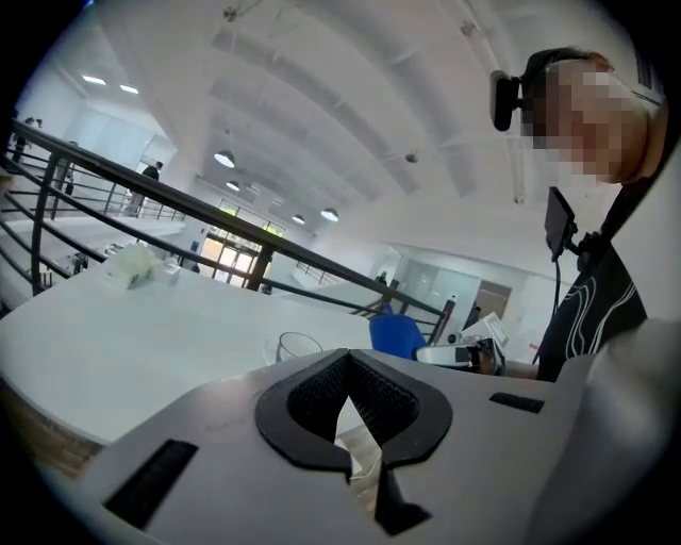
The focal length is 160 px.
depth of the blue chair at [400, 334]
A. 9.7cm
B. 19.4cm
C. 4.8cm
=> B. 19.4cm
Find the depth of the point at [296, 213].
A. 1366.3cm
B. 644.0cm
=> B. 644.0cm
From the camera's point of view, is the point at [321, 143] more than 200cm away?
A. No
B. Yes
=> B. Yes
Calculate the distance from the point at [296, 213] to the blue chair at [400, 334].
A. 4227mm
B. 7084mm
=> B. 7084mm
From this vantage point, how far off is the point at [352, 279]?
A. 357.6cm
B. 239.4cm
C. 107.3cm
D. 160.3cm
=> C. 107.3cm
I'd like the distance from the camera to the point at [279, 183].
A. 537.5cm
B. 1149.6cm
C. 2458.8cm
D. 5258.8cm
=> A. 537.5cm
